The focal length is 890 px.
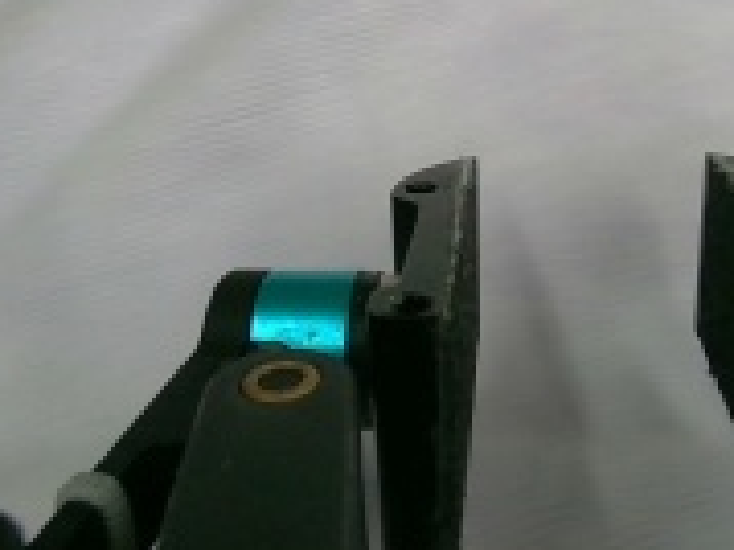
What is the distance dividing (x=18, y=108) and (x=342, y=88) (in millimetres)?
50

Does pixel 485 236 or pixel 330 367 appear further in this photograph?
pixel 485 236

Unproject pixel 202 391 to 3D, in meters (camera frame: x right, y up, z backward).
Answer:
(-0.012, -0.009, -0.072)

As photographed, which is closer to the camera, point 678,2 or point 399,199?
point 399,199

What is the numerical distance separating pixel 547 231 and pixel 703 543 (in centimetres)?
4.5

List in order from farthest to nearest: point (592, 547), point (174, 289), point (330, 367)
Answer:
point (174, 289), point (592, 547), point (330, 367)

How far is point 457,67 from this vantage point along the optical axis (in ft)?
0.450

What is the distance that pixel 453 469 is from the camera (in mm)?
79

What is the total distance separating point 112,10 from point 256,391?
0.101 metres

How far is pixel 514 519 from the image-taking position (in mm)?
110

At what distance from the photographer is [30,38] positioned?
15.0 centimetres

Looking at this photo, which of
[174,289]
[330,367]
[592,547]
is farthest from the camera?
[174,289]

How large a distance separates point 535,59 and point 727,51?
0.030 m

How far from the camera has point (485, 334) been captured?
119mm

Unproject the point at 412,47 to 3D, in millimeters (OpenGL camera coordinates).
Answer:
(7, 36, -140)

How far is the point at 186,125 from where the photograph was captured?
139 millimetres

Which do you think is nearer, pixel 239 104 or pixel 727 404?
pixel 727 404

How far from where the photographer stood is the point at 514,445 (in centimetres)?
11.3

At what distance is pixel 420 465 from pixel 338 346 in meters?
0.013

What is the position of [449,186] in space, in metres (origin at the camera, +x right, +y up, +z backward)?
(0.009, 0.009, -0.094)

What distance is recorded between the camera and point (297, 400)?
6.9 centimetres

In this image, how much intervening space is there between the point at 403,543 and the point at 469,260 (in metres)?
0.028

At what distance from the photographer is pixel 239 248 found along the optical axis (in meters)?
0.129
